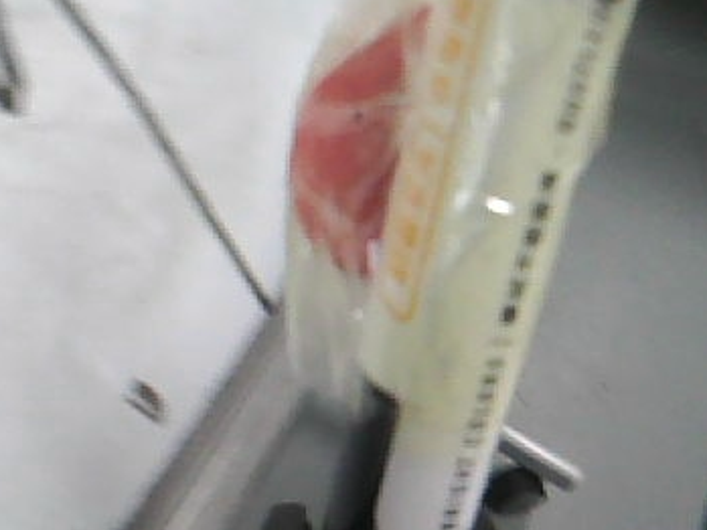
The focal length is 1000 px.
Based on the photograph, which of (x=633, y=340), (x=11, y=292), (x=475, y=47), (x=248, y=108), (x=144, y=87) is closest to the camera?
(x=475, y=47)

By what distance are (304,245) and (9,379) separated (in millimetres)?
86

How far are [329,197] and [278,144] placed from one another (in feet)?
0.404

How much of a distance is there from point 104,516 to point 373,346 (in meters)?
0.112

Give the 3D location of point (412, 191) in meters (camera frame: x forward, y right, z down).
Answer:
(0.084, 0.005, -0.006)

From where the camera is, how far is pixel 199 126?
0.665 ft

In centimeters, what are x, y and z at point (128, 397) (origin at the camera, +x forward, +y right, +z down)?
(18.9, -4.2, 2.5)

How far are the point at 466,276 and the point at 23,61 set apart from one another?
0.116 m

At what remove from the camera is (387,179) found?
93mm

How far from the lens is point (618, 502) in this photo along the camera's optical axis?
122.4cm

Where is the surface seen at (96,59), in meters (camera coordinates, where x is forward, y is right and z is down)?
(0.184, -0.046, -0.037)

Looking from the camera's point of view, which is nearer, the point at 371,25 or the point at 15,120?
the point at 371,25

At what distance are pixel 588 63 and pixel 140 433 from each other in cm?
13.7

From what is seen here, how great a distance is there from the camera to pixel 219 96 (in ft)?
0.679

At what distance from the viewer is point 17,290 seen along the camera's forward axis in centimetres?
17.1

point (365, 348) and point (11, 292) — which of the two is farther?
point (11, 292)

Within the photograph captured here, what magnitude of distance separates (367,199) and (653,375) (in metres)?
1.327

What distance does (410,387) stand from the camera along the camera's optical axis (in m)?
0.089

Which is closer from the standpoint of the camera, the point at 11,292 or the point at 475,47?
the point at 475,47

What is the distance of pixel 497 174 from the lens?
8.0cm

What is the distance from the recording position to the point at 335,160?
0.322 ft

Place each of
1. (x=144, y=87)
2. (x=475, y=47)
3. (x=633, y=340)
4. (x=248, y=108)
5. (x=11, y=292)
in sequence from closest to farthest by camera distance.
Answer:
(x=475, y=47), (x=11, y=292), (x=144, y=87), (x=248, y=108), (x=633, y=340)

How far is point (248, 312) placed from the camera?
0.212 metres
